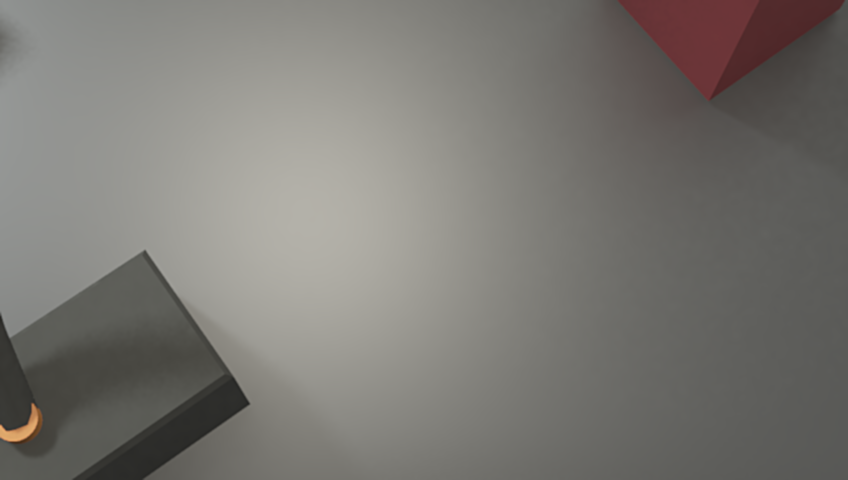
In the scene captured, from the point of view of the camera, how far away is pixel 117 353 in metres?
0.402

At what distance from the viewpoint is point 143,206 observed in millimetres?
470

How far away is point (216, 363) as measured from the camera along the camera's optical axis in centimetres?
40.1

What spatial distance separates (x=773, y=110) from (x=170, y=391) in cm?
26.0

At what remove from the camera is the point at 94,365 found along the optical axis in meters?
0.401

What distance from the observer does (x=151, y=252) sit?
0.464 metres

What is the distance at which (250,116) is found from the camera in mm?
483

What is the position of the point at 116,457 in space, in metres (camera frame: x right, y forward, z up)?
(-0.099, 0.392, -0.070)

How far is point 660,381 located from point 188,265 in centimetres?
18.3

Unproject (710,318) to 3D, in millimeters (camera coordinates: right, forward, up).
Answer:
(108, 456, -29)

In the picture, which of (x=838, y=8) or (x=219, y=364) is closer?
(x=219, y=364)

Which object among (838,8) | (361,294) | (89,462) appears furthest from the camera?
(838,8)

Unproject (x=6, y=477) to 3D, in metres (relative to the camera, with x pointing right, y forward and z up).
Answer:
(-0.134, 0.388, -0.076)

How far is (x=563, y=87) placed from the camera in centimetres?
48.8

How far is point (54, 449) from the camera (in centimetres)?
39.1

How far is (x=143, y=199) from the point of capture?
47.1cm

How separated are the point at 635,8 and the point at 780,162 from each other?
8.5cm

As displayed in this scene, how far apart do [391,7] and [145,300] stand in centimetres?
16.9

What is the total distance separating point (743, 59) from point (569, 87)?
0.068m

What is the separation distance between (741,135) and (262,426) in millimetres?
218

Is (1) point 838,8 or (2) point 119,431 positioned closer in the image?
(2) point 119,431

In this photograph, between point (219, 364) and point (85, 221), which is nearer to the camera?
point (219, 364)

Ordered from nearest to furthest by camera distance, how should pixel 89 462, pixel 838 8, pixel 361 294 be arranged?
pixel 89 462 < pixel 361 294 < pixel 838 8
